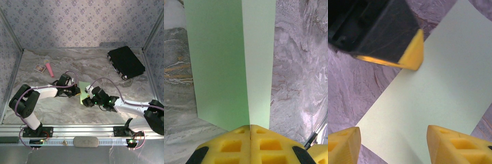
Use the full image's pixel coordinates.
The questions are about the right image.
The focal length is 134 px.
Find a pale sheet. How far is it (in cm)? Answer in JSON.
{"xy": [436, 89], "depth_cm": 16.3}
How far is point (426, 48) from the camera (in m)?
0.177
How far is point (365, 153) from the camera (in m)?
0.162
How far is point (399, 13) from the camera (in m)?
0.100
